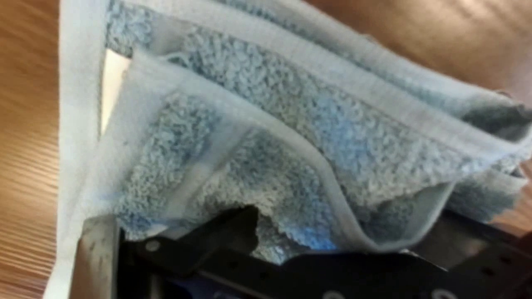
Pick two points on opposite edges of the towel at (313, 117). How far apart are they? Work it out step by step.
True span: about 14.4 cm
Endpoints: (94, 148), (496, 93)
Span in pixels = sqrt((496 - 94)^2 + (148 - 93)^2) = 406 px
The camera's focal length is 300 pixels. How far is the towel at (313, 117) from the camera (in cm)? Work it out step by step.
Distance from the camera = focal length * true span / span in pixels = 300 * 14.4 / 406 = 10.6 cm
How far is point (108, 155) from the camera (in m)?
0.11
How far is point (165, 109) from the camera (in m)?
0.10
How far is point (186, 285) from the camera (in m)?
0.08
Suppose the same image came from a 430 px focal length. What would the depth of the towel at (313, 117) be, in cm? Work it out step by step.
Distance from the camera = focal length * true span / span in pixels = 430 * 14.4 / 406 = 15.3 cm
